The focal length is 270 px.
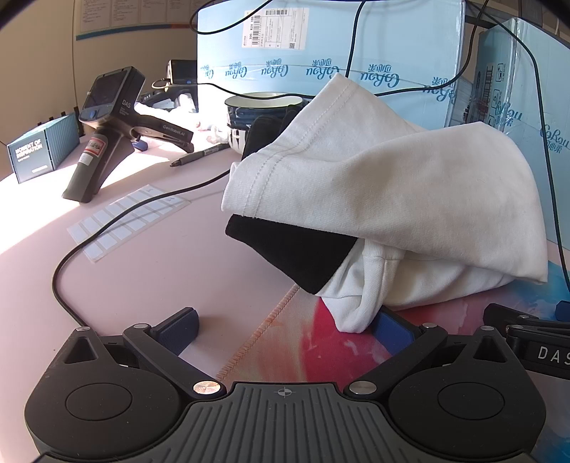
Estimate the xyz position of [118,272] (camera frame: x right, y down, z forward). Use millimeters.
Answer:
(-131, 21, 178)

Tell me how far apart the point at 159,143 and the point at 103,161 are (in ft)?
0.603

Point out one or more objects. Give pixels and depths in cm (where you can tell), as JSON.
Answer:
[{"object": "bowl", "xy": [260, 107], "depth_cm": 32.5}, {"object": "black cable", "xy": [100, 231]}, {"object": "black cloth", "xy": [299, 253], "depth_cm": 14.7}, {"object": "white garment", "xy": [392, 199], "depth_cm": 12.5}, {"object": "pen", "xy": [200, 155], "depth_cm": 36.8}, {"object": "pink table", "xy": [160, 264], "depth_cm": 18.8}]

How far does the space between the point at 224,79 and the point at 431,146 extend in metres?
0.434

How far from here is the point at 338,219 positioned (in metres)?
0.120

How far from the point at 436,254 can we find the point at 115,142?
0.375m

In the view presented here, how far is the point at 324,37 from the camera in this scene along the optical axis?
29.2cm

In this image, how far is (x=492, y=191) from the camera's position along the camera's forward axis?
142 millimetres

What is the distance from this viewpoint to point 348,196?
118mm

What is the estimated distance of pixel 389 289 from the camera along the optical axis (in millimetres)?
133

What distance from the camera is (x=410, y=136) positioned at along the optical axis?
0.141 meters

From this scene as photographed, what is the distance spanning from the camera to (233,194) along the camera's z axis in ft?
0.391

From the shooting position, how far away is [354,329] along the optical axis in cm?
14.1

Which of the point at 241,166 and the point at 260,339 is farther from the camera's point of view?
the point at 260,339

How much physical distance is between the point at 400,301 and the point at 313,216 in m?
0.075

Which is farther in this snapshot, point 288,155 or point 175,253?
point 175,253

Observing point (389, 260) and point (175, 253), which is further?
point (175, 253)

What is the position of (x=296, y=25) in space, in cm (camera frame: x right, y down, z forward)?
(1.6, -33.3, 30.0)
